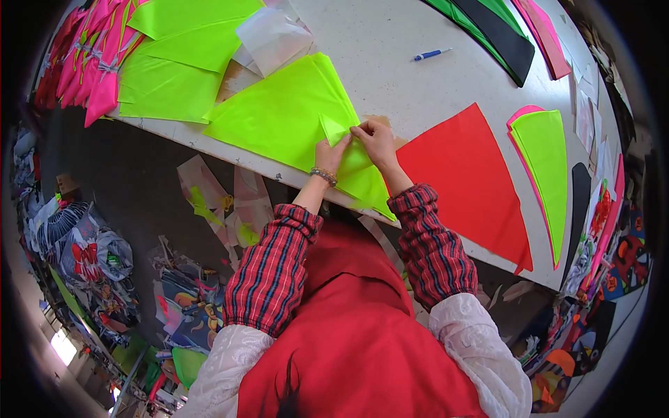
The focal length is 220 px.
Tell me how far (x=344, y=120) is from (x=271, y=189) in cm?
90.9

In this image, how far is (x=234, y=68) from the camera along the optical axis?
40.5 cm

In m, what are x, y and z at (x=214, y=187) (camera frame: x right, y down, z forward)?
(-0.751, -0.109, 1.243)

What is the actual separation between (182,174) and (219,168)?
31.0 cm

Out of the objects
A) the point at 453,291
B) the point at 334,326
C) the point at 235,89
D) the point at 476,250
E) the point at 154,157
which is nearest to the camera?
the point at 334,326

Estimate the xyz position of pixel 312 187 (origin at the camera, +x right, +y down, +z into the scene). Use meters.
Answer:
(-0.035, -0.031, 0.401)

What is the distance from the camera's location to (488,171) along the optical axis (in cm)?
49.8

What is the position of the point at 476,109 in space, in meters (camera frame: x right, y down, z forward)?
(0.396, -0.260, 0.449)

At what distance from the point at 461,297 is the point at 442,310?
0.110 feet

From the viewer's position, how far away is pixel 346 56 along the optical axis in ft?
1.354

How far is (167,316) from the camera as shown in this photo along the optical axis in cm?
148.9

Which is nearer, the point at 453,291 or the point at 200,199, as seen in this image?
the point at 453,291

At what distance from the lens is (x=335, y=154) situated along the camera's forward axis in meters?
0.421

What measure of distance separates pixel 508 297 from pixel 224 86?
3.146 m

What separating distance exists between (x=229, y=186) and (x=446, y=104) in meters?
1.235

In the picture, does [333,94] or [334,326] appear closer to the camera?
[334,326]

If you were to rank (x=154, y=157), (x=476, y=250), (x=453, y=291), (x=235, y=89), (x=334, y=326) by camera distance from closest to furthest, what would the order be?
(x=334, y=326)
(x=453, y=291)
(x=235, y=89)
(x=476, y=250)
(x=154, y=157)

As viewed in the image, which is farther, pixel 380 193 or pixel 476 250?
pixel 476 250

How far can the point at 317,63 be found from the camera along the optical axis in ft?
1.350

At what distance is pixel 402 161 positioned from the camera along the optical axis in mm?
495

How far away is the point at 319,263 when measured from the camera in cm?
48.0

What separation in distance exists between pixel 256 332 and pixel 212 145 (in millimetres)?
441

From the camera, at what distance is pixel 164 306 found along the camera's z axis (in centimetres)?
153.1
